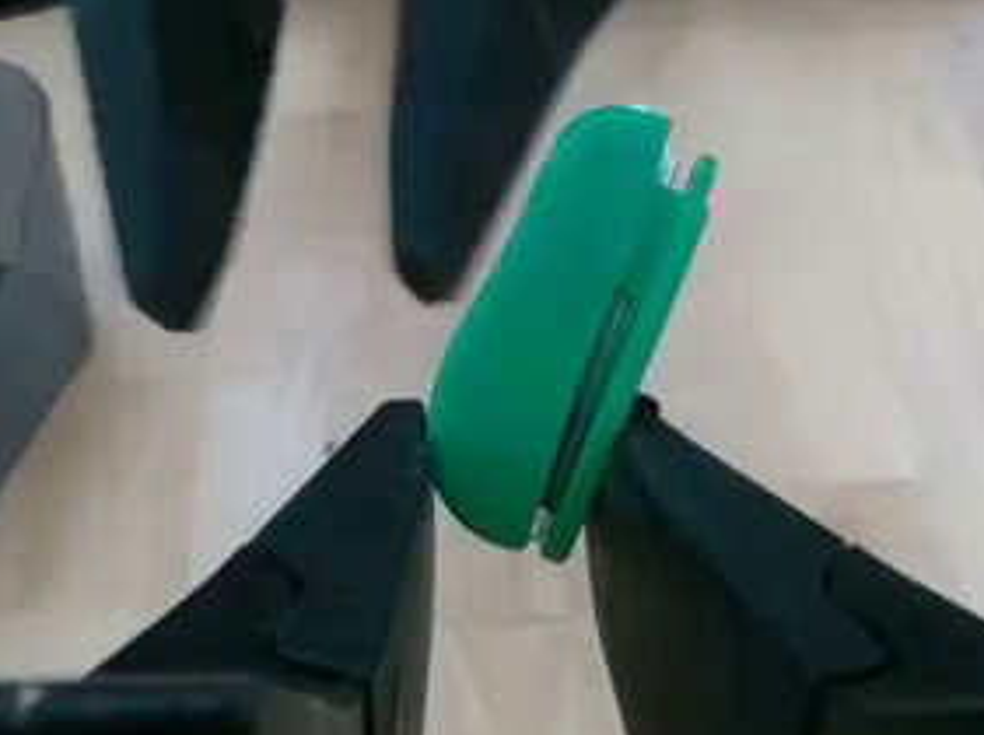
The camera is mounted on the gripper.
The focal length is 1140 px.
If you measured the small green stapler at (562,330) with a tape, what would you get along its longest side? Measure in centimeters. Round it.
4 centimeters

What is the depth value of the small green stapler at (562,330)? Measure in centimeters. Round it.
9 centimeters

